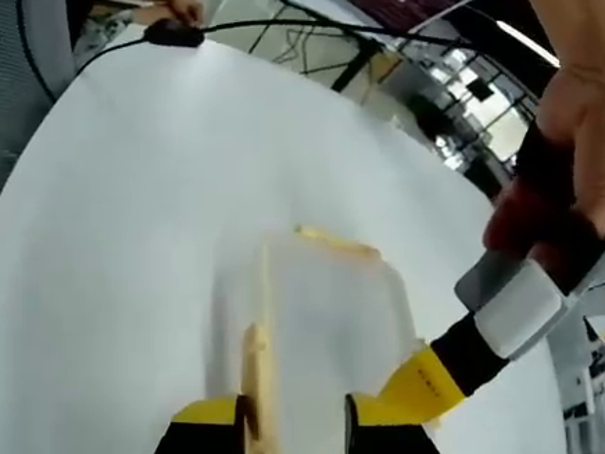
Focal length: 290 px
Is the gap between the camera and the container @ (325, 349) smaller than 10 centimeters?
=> no
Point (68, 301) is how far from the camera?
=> 13 centimeters
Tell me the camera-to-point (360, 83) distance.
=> 368 centimeters
